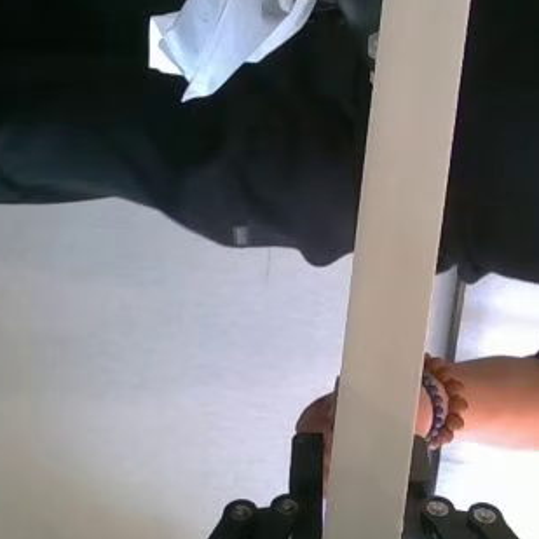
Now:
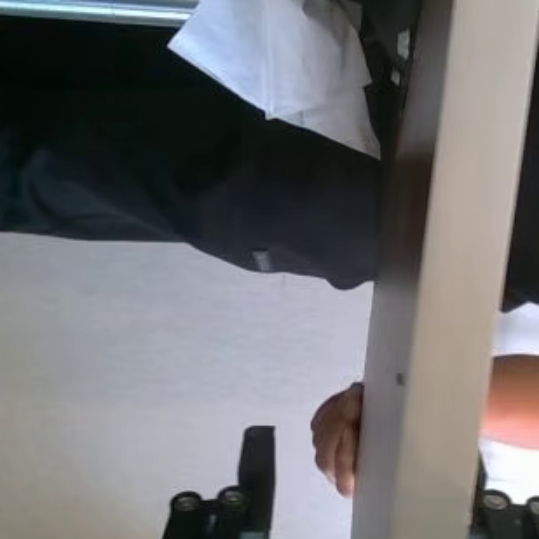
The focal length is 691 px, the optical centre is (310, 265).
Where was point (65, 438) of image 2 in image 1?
[56, 419]
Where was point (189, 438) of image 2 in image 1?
[175, 420]
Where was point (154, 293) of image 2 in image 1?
[144, 280]
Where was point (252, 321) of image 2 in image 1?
[237, 308]
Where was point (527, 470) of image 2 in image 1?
[499, 454]
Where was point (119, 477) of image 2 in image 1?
[108, 457]
